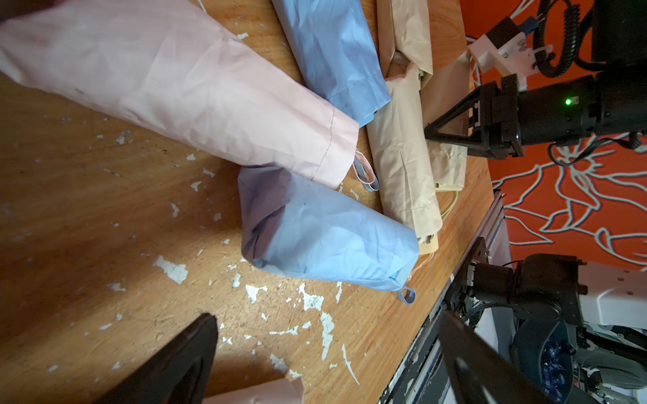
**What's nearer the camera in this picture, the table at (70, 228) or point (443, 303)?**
the table at (70, 228)

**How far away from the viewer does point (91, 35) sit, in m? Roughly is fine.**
0.08 m

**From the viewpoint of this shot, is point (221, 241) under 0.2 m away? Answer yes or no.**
yes

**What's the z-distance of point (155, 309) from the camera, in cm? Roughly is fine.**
13 cm

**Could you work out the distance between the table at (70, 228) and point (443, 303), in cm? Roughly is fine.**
43 cm

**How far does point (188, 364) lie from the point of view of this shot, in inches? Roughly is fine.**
3 in

